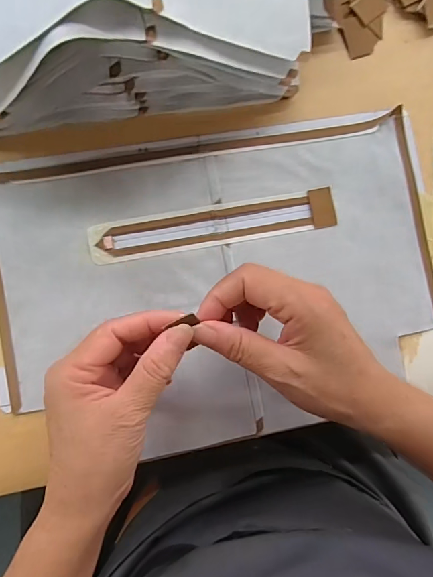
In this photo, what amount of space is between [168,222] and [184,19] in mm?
136

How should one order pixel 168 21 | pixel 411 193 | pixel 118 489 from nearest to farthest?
pixel 118 489, pixel 168 21, pixel 411 193

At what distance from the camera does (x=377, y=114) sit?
36.6 cm

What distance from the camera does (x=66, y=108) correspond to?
32.0cm

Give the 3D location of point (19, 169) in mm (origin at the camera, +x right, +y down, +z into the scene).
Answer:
(-155, -92, 334)

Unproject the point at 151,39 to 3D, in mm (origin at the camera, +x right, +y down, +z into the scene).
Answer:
(-39, -147, 258)

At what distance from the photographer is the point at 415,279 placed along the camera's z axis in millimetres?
358

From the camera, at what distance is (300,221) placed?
35.4 cm

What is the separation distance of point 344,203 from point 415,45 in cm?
15.5

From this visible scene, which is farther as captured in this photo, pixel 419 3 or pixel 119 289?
pixel 419 3

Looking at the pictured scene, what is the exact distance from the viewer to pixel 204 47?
0.282 meters

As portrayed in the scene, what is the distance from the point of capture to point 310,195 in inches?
14.01

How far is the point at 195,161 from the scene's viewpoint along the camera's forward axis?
1.134 ft

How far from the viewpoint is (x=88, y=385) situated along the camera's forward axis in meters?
0.241

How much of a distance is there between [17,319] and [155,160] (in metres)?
0.167

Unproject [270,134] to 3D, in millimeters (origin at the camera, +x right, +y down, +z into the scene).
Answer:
(45, -128, 358)

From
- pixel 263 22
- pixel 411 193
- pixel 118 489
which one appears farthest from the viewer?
pixel 411 193

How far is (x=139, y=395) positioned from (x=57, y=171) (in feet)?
0.661

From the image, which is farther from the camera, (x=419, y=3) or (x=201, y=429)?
(x=419, y=3)

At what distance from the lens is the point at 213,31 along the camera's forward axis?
0.281 meters

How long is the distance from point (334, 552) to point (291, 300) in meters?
0.155

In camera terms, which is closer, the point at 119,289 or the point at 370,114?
the point at 119,289

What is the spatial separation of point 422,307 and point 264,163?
18.2 cm
